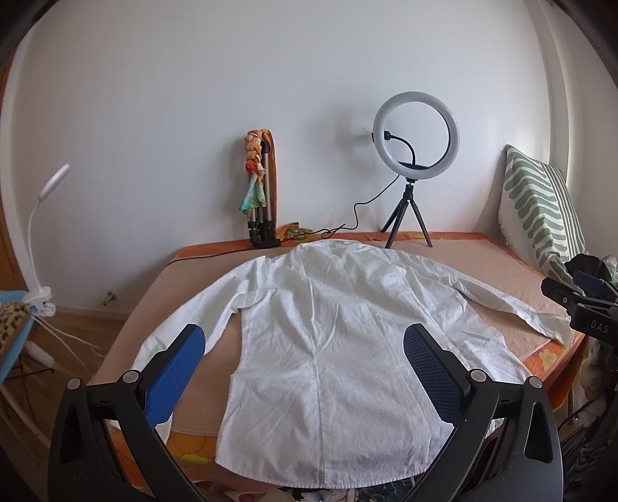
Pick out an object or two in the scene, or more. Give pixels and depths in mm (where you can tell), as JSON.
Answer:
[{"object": "white long-sleeved shirt", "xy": [321, 332], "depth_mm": 370}, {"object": "clip lamp", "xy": [54, 183]}]

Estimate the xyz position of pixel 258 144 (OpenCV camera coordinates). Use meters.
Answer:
(-0.122, -0.289, 0.571)

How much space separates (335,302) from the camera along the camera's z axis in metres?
0.416

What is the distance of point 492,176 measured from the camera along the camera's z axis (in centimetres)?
72.7

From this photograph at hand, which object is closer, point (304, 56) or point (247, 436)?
point (247, 436)

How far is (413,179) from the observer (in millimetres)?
608

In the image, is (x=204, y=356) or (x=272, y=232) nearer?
(x=204, y=356)

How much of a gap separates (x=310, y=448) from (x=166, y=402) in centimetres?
21.5

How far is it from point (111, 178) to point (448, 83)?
1.237 meters

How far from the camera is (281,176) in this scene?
68.1cm

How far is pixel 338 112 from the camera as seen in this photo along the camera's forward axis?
60.6 cm

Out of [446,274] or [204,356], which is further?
[446,274]

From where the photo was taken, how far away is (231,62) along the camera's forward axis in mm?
500

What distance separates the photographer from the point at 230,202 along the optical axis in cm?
70.0

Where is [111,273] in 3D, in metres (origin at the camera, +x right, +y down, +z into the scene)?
(-0.819, 0.079, 0.761)

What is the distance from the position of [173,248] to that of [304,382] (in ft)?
2.242

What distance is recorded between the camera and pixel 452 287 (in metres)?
0.450

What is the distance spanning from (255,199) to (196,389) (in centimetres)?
50.2
